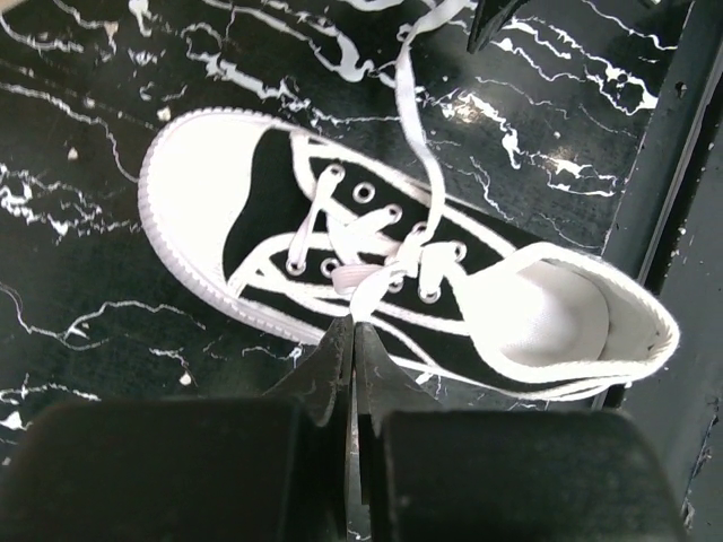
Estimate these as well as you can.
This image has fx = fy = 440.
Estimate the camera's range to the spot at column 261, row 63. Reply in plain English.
The camera is separated from the spot at column 261, row 63 by 0.231 m.
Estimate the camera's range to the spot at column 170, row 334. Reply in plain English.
The camera is separated from the spot at column 170, row 334 by 0.224 m.
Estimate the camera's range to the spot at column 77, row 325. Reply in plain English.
The camera is separated from the spot at column 77, row 325 by 0.217 m.
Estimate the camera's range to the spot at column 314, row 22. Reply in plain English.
The camera is separated from the spot at column 314, row 22 by 0.235 m.
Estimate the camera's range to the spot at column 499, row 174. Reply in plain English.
The camera is separated from the spot at column 499, row 174 by 0.252 m.
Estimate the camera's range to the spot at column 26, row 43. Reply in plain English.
The camera is separated from the spot at column 26, row 43 by 0.213 m.
